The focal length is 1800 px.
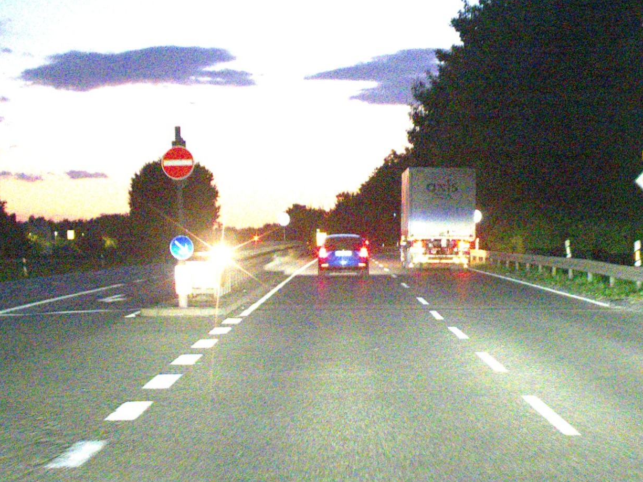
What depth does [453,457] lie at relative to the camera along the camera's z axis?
42.6ft

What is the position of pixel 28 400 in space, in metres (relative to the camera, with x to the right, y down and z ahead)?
(-2.90, 1.57, 17.84)

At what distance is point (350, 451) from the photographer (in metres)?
13.4

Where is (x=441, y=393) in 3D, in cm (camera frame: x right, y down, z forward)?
(122, 154, 1824)

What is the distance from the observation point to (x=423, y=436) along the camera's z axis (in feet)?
46.8

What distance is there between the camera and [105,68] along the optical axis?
3234cm

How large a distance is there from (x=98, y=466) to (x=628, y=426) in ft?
15.7

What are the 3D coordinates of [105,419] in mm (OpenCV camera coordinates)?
(-1909, 1570, 15928)

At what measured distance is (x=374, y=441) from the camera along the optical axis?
46.1 feet

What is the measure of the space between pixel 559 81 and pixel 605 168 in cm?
426

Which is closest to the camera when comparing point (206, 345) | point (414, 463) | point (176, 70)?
point (414, 463)

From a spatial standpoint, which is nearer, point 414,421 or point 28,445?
point 28,445

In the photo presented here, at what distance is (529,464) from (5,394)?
7.53 metres

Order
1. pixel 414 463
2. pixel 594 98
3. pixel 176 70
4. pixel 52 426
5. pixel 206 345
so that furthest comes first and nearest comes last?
pixel 594 98, pixel 176 70, pixel 206 345, pixel 52 426, pixel 414 463

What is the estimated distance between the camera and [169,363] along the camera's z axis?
22.5m

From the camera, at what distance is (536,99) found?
2227 inches

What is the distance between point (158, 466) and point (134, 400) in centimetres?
507

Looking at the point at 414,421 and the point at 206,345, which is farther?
the point at 206,345

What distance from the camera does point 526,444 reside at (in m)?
13.7

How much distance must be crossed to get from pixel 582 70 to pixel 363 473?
47851 millimetres

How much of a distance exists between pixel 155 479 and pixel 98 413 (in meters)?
4.60

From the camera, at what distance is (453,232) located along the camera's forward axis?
6723cm

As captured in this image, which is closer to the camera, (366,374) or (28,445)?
(28,445)
